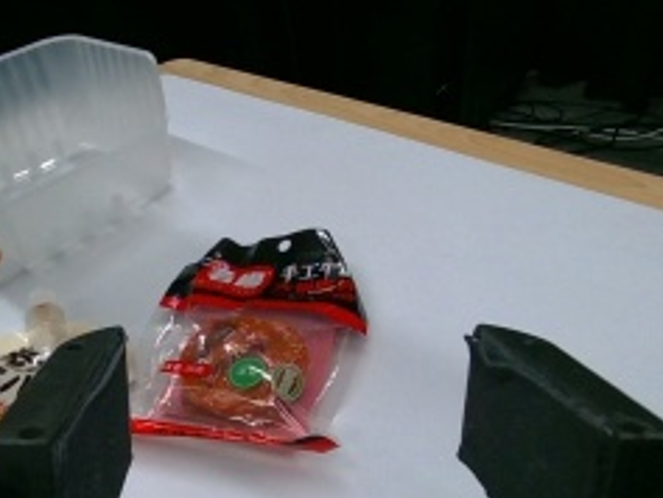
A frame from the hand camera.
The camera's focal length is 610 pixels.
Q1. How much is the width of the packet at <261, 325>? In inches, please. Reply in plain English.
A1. About 4.2 inches.

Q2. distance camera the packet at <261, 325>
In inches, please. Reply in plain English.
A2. 11.9 inches, roughly.

